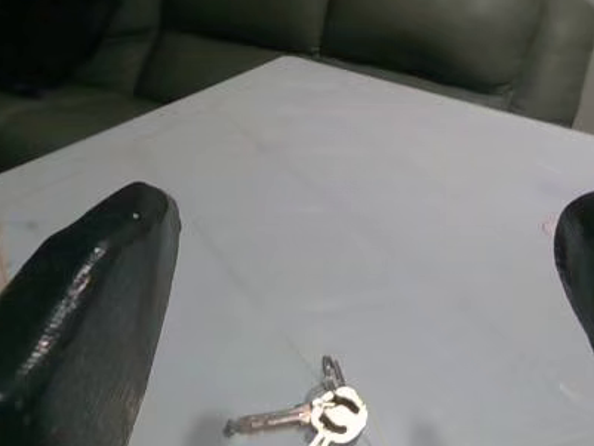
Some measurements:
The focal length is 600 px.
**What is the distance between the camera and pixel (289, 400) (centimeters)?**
24.2 centimeters

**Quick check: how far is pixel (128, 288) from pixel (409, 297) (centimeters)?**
26.3 centimeters

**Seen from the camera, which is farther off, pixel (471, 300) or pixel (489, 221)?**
pixel (489, 221)

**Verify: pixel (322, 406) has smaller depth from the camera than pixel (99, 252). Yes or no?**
no

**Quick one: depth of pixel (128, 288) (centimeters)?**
7.8 centimeters

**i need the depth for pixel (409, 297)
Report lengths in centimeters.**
32.5 centimeters

